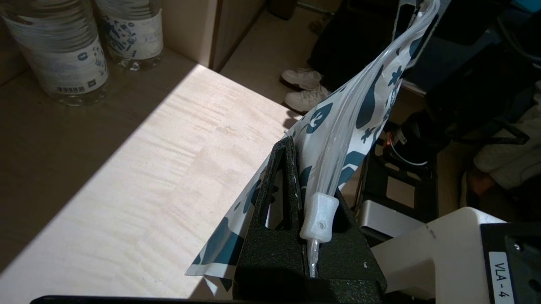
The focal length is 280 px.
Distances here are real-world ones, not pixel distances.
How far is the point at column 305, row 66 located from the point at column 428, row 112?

Best guess: 119.5 cm.

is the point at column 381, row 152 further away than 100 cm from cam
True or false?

False.

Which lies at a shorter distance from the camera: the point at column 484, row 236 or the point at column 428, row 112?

That's the point at column 484, row 236.

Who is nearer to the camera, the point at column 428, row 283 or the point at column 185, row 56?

It's the point at column 428, row 283.

